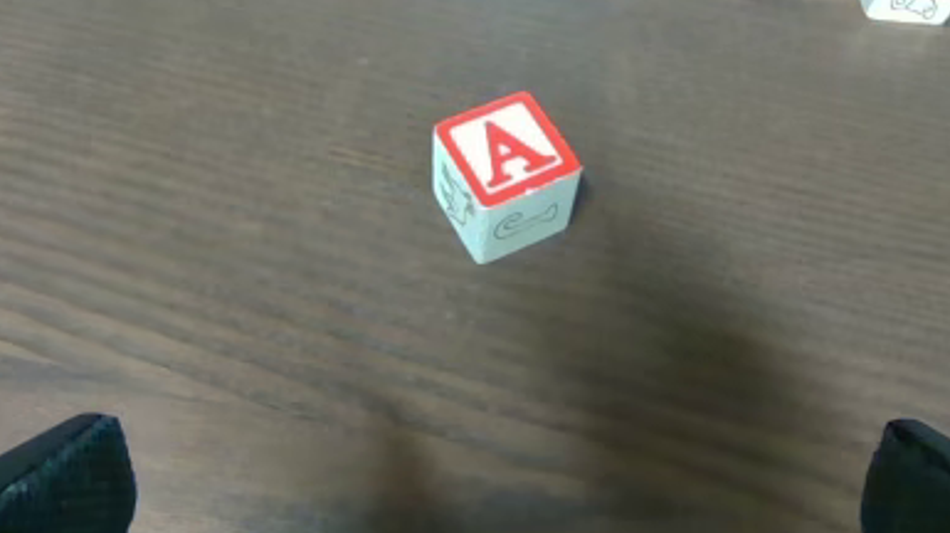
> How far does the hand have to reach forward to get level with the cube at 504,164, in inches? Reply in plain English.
4.6 inches in the pointing direction.
